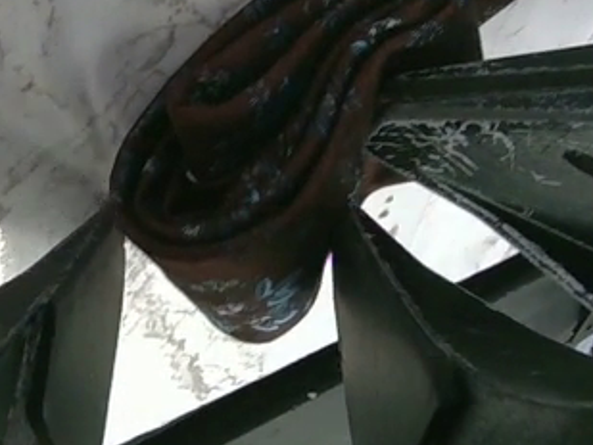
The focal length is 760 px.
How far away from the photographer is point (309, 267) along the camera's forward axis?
0.144 metres

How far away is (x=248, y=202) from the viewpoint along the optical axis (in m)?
0.130

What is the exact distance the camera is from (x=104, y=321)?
128mm

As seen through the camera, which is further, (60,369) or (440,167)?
(440,167)

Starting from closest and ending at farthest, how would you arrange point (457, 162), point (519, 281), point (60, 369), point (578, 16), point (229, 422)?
point (60, 369) < point (457, 162) < point (578, 16) < point (229, 422) < point (519, 281)

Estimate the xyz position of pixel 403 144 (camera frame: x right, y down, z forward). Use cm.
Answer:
(1.9, -1.4, 13.8)

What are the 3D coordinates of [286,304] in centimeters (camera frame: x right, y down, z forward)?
(-0.2, 1.5, 14.7)

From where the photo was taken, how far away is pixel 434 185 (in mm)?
145

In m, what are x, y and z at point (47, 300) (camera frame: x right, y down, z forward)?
(-0.032, 0.010, 0.096)

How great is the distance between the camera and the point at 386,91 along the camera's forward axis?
0.445 ft

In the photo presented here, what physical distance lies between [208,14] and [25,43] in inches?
1.30

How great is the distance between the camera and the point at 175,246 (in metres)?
0.132

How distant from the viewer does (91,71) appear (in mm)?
121

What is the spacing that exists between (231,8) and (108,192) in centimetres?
4.2

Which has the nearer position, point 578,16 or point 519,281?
point 578,16

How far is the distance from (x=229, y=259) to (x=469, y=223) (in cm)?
14.9

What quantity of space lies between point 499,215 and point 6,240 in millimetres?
92

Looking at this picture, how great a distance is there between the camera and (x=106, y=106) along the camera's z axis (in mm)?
128

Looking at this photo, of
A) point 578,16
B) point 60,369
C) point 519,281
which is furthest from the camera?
point 519,281

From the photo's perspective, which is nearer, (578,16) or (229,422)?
(578,16)

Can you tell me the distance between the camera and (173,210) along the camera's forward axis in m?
0.136

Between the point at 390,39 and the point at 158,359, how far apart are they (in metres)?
0.107
